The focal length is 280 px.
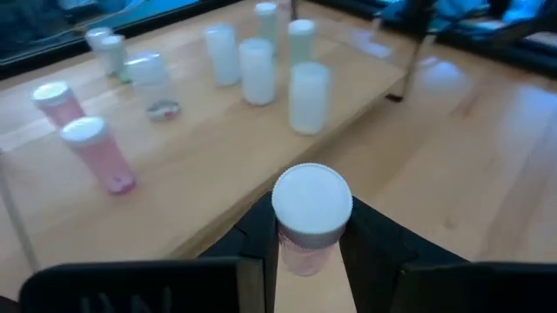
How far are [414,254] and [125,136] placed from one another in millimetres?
279

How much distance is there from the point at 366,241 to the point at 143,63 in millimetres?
255

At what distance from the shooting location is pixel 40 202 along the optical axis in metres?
0.22

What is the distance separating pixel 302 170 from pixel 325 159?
0.21 metres

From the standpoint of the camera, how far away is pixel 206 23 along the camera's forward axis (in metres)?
0.57

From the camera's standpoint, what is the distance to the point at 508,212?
264mm

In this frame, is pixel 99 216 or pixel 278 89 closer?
pixel 99 216

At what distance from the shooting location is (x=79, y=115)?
0.24 metres

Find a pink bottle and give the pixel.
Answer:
(306, 228)

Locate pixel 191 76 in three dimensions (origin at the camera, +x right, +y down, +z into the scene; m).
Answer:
(-0.111, -0.101, 0.346)

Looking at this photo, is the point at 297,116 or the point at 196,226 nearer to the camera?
the point at 196,226

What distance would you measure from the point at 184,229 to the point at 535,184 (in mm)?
344

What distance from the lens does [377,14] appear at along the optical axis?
551 mm

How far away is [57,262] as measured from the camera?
18.5 centimetres

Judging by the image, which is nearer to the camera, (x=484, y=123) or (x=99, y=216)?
(x=99, y=216)

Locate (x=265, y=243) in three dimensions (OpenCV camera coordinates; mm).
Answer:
(-4, 20, 67)

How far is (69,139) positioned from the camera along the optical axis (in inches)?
7.09

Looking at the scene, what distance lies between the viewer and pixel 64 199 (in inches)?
8.67
